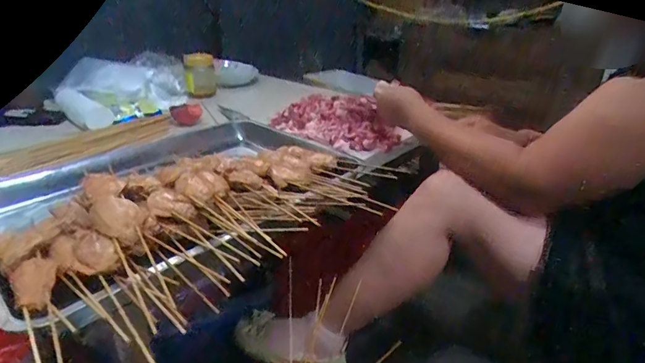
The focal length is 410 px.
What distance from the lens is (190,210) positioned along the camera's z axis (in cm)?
46.0

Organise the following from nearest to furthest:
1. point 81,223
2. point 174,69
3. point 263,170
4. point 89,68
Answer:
point 81,223 → point 263,170 → point 89,68 → point 174,69

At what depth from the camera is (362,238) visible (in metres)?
0.67

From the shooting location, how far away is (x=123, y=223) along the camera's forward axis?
1.403 ft

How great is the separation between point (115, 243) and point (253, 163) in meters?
0.24

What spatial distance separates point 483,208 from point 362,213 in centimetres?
18.9

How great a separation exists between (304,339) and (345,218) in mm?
282

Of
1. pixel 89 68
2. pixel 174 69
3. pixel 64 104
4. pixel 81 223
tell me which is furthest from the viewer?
pixel 174 69

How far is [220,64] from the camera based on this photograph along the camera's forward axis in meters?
1.18

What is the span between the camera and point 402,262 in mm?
725

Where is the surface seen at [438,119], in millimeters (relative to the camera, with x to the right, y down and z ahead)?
(194, -103, 689)

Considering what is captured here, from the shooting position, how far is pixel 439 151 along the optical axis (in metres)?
0.80

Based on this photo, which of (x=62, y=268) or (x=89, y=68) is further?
(x=89, y=68)

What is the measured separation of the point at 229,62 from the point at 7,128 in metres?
0.57

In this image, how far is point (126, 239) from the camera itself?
1.366ft

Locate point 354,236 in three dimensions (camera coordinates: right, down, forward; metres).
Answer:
(0.051, 0.087, 0.662)

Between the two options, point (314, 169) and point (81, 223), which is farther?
point (314, 169)

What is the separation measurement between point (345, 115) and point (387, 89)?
111 mm

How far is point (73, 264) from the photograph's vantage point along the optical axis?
392 mm

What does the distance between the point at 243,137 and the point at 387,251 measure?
1.116ft

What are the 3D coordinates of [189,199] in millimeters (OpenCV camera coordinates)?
(-148, 20, 460)

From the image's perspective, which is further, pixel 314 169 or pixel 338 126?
pixel 338 126

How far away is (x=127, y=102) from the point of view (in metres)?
0.91
